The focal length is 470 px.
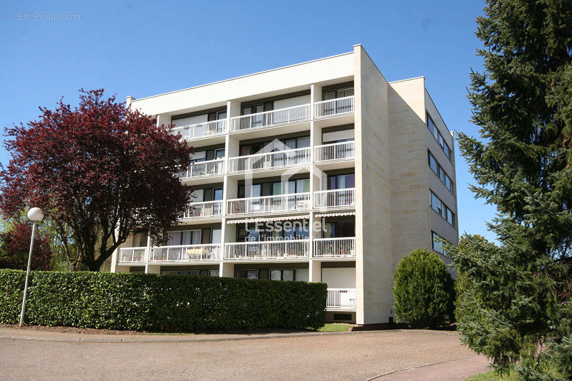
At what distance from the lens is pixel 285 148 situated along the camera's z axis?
3033 cm

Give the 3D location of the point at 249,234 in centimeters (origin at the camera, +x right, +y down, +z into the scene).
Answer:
(-238, 284, 3025)

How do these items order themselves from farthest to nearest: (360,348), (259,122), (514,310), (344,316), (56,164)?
(259,122), (344,316), (56,164), (360,348), (514,310)

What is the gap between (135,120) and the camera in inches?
749

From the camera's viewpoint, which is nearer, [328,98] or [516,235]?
[516,235]

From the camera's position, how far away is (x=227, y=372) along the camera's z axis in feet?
30.1

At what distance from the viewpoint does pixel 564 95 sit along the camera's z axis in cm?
757

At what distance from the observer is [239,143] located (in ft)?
106

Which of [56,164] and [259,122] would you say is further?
[259,122]

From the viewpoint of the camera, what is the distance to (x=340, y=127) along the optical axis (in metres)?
28.7

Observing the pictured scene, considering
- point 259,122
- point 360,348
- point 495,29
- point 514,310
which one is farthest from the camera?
point 259,122

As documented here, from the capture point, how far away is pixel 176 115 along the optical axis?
116ft

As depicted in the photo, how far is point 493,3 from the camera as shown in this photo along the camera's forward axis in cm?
898

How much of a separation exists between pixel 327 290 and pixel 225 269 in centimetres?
807

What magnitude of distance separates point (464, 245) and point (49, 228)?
125 ft

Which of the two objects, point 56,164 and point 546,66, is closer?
point 546,66

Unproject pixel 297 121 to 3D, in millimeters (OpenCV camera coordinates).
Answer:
(683, -4200, 28609)

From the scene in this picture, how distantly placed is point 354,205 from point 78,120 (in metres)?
14.5

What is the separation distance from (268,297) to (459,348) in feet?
24.4

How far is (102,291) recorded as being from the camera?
15469 mm

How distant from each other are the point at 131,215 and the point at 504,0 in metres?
15.7

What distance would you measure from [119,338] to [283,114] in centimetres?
1896

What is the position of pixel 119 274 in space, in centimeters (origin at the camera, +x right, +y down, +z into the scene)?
(-554, 280, 1564)
